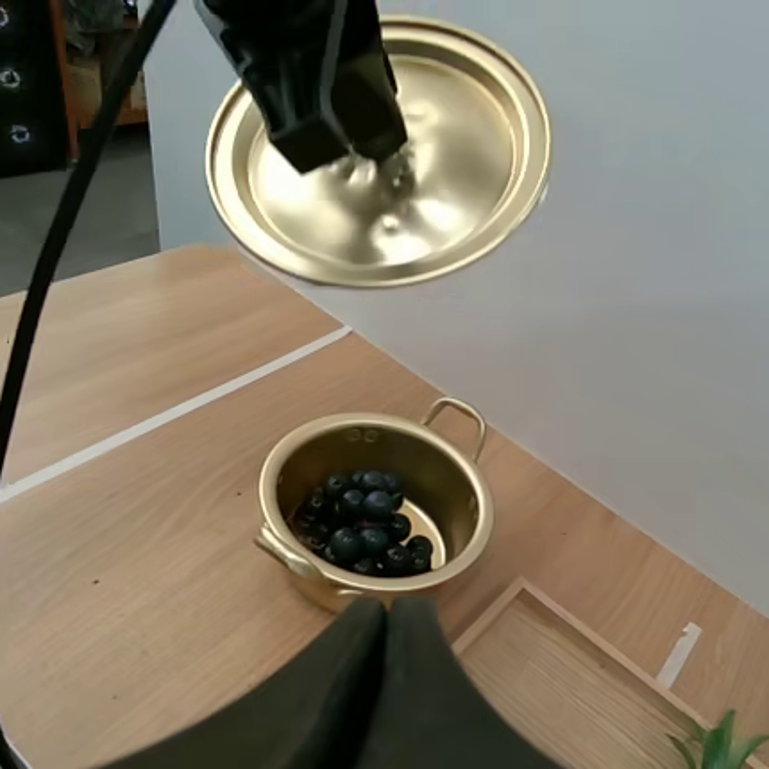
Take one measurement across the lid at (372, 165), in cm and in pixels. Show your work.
True size ≈ 16.8 cm
Endpoints: (229, 232), (538, 89)
Size in pixels = √((538 - 229)² + (232 - 89)²) = 340 px
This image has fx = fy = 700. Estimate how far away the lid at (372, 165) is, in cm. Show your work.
Distance = focal length × true size / size in pixels = 700 × 16.8 / 340 = 34.6 cm
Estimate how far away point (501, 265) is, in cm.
59.4
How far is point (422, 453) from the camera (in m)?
0.556
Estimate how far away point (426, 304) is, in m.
0.667
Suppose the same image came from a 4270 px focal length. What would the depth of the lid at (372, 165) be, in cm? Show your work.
Distance = focal length × true size / size in pixels = 4270 × 16.8 / 340 = 211.0 cm
